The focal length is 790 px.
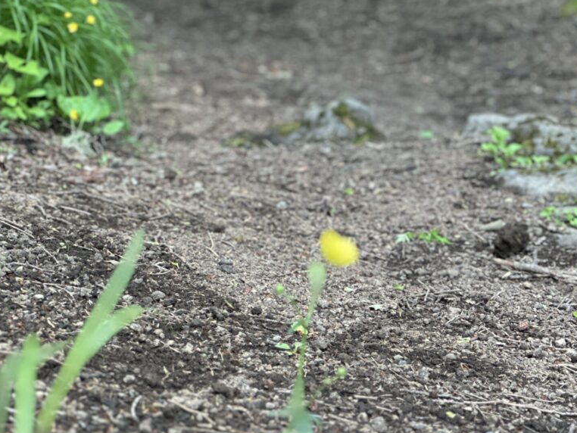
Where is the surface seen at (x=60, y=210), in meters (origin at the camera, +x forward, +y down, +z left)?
(2.61, -0.02, 0.76)

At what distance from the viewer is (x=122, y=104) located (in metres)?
3.65

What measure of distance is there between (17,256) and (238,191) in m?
1.20

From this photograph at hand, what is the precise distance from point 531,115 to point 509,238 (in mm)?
1229

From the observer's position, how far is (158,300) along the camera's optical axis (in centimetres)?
217

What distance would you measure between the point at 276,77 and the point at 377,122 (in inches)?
43.2

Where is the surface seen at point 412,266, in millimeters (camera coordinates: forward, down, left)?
(2713, 170, -426)

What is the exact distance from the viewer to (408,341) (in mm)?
2212

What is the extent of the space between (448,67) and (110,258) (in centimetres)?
377

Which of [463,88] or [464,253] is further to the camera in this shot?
[463,88]

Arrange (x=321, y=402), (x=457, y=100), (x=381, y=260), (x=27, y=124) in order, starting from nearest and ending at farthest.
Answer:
(x=321, y=402) < (x=381, y=260) < (x=27, y=124) < (x=457, y=100)

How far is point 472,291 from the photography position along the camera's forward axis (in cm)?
253

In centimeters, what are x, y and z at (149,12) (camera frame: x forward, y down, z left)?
(661, -173, 117)

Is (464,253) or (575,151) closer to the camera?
(464,253)

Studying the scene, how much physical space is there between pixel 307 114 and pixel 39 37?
1406 mm

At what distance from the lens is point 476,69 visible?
544 centimetres

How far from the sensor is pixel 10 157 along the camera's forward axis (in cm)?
302

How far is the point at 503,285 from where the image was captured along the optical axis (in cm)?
259

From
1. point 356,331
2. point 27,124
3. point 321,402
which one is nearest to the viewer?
point 321,402

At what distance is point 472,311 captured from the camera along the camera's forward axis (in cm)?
242

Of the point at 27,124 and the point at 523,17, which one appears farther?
the point at 523,17

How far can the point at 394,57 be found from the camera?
5777 millimetres

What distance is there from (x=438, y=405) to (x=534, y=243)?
3.76 feet
